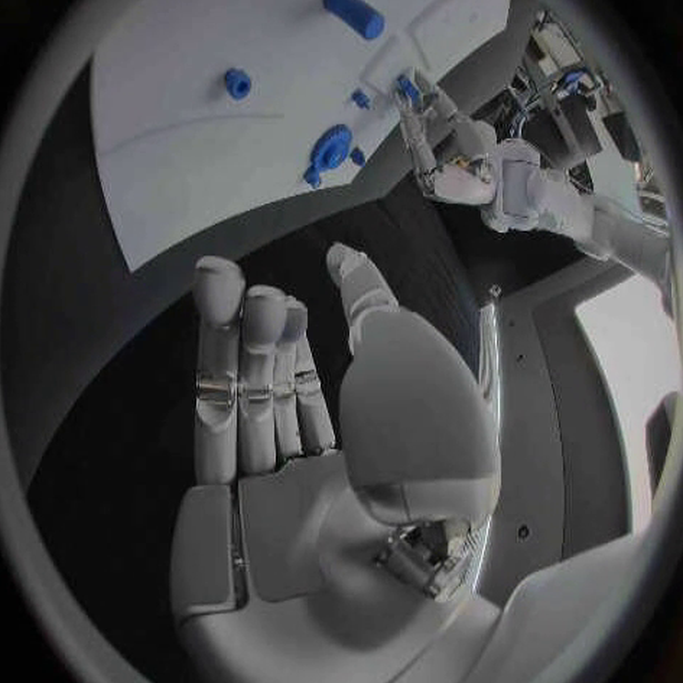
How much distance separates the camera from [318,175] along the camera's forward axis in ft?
0.74

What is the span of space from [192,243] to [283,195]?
133 millimetres

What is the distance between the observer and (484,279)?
2.23 meters

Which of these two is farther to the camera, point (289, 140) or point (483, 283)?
point (483, 283)

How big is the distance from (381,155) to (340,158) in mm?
214

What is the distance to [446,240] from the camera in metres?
2.00

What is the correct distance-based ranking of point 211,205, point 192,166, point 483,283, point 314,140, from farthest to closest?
point 483,283 > point 314,140 > point 211,205 > point 192,166

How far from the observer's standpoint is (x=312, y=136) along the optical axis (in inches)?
6.72

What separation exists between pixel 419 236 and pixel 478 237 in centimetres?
120.8

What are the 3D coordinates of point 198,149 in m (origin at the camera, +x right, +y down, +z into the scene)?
(-0.103, -0.112, 0.091)

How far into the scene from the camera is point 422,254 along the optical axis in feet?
5.02

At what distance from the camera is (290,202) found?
0.924 ft

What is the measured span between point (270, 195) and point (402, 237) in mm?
1370

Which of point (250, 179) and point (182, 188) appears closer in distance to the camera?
point (182, 188)

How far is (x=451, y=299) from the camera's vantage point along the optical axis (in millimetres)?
1791

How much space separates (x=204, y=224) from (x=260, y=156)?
0.267 ft

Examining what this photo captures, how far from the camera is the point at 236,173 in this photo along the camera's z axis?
141 millimetres

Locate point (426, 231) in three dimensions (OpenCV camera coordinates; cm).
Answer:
(82.7, -84.9, 167.3)

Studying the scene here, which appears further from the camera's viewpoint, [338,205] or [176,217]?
[338,205]

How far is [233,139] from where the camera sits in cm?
10.8

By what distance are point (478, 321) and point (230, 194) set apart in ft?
9.92

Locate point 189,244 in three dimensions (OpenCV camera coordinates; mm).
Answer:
(-171, -88, 169)

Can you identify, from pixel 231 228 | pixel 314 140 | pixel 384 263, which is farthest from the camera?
pixel 384 263
